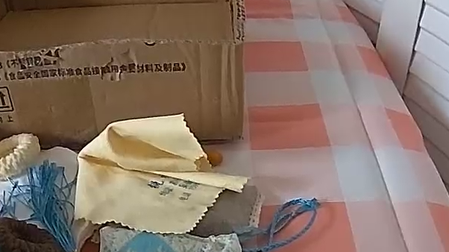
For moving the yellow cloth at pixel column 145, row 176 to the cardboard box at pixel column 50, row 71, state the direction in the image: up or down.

up

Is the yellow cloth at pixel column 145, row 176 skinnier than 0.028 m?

nope

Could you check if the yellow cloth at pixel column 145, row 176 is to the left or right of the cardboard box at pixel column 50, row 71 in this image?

right

